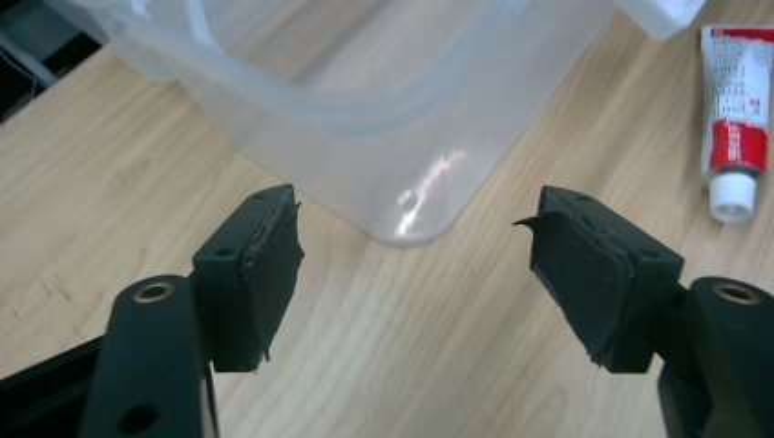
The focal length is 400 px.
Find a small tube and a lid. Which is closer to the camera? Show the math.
Small tube: pixel (738, 48), depth ≈ 20.6 cm
Lid: pixel (732, 187), depth ≈ 16.4 cm
Comparison: 16.4 < 20.6
Closer: lid
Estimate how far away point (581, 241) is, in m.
0.086
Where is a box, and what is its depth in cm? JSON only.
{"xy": [376, 95], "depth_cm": 26.0}
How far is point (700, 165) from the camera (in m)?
0.190
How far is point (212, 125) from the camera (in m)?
0.283
